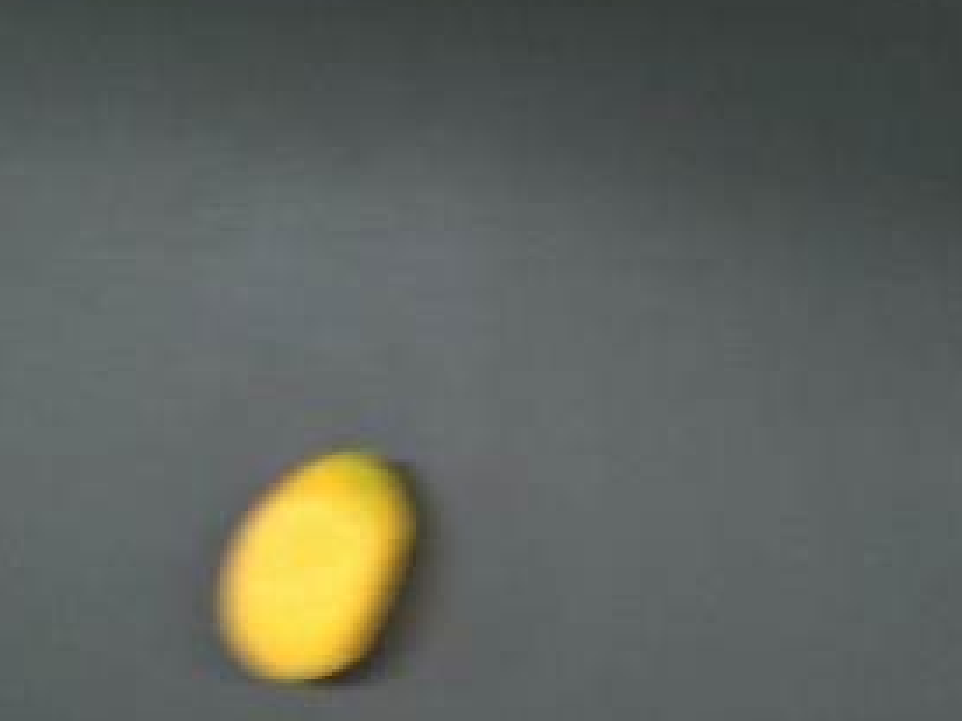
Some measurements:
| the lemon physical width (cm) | 6.4 |
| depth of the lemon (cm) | 46.5 |
